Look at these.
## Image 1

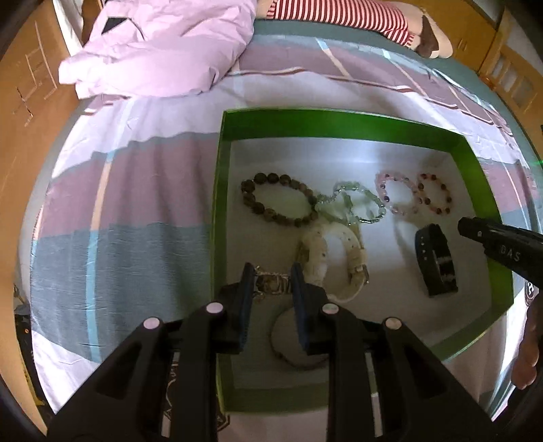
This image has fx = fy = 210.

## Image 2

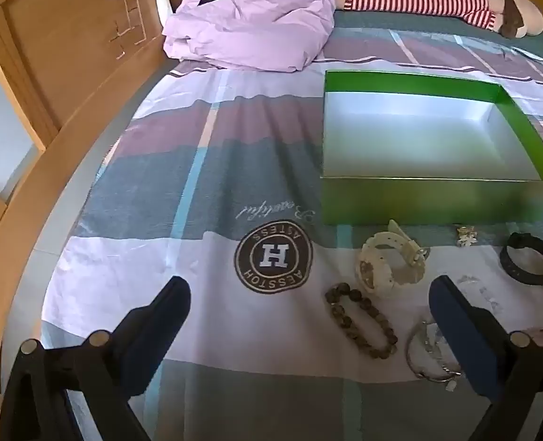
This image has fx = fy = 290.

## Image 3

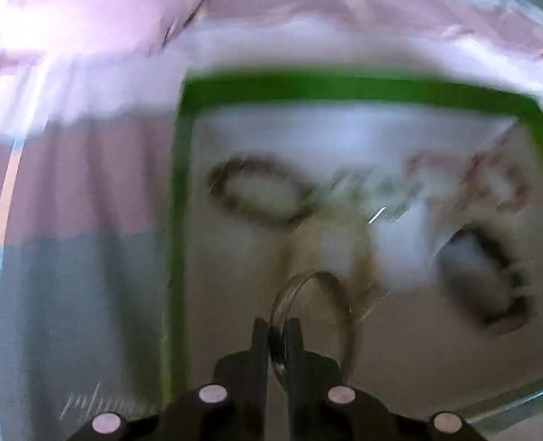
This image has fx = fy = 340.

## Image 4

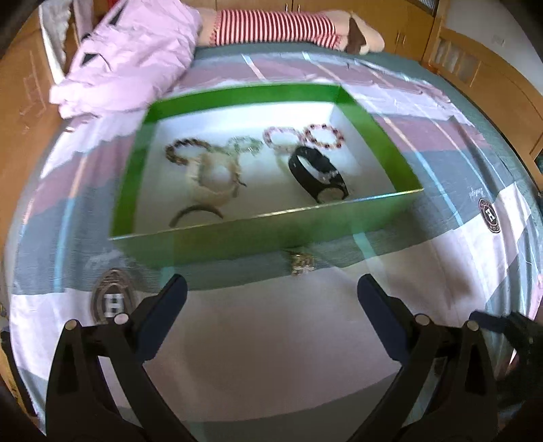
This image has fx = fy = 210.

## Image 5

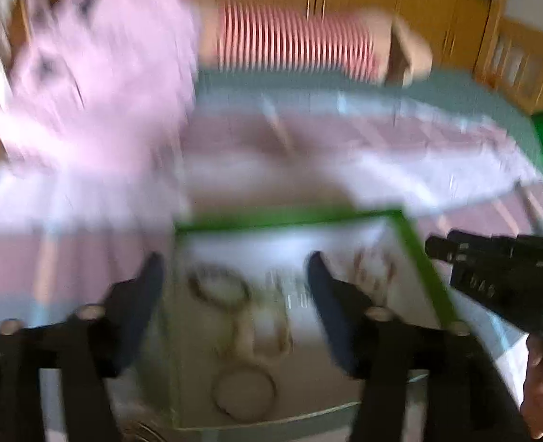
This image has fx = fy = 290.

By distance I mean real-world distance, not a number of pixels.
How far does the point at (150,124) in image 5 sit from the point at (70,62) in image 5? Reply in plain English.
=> roughly 187 mm
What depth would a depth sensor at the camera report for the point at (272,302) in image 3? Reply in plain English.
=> Its depth is about 198 mm.
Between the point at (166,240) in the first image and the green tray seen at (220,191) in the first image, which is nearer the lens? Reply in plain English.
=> Pretty sure it's the green tray seen at (220,191) in the first image.
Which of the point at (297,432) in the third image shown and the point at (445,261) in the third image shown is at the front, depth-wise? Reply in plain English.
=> Going with the point at (297,432) in the third image shown.
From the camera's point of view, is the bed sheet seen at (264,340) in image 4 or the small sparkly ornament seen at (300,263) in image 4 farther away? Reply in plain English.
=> The small sparkly ornament is the more distant one.
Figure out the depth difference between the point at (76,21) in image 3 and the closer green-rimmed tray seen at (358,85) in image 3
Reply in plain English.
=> Estimated 49 mm.
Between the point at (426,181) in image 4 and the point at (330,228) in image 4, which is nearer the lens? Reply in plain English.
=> The point at (330,228) in image 4 is nearer.
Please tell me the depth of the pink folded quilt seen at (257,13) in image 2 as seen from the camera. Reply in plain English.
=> 493 mm.
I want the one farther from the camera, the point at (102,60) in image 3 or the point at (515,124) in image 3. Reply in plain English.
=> The point at (102,60) in image 3 is the farther one.
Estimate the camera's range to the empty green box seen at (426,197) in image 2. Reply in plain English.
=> It's 237 mm away.
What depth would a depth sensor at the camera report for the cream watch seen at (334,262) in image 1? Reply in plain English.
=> About 171 mm.
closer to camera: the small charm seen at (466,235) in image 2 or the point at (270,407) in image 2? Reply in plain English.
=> I'd say the point at (270,407) in image 2.
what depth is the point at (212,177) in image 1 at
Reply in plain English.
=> I'd say 205 mm.
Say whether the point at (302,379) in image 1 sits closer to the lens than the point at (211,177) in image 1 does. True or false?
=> true
